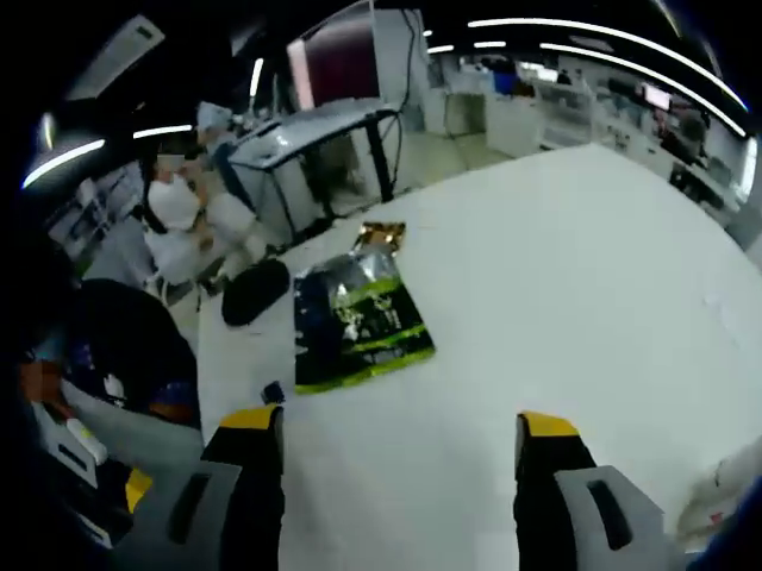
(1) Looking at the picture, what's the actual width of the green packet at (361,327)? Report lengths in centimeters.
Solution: 11.3 centimeters
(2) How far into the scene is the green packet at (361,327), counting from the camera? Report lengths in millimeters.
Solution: 216 millimeters
